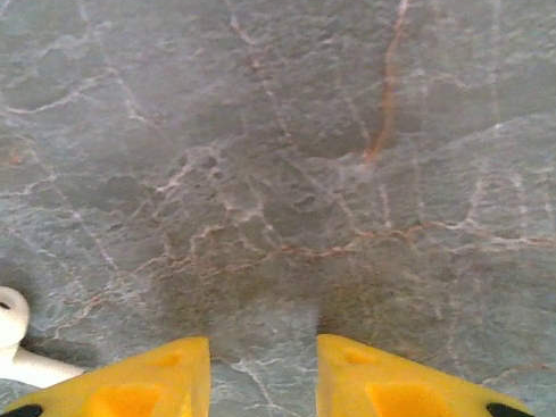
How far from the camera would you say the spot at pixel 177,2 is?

67mm from the camera.

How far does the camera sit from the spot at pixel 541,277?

Estimated at 82mm.

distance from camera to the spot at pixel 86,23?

Looks like 70mm.

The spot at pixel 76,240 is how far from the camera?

Depth: 88mm.

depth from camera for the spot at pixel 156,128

It's about 76mm away.

